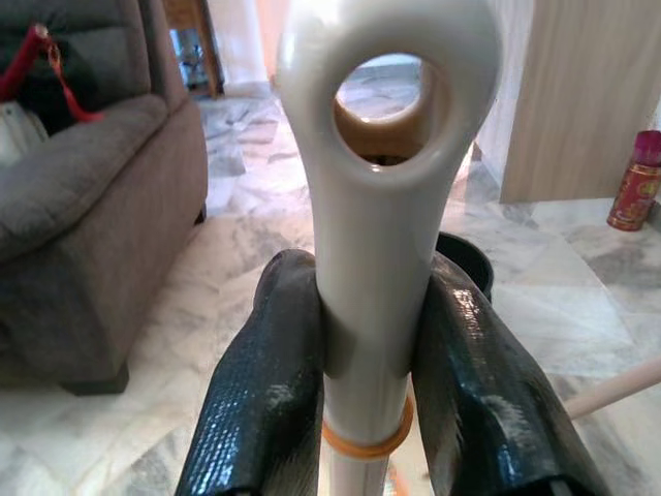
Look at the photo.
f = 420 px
measured depth of the broom handle near column 369, row 258 (cm) = 6.8
lens-to-spot at pixel column 174, row 390 distance (cm) = 102.0
z offset the spot at pixel column 97, row 247 from the spot at pixel column 327, row 399 (cm) = 76.3
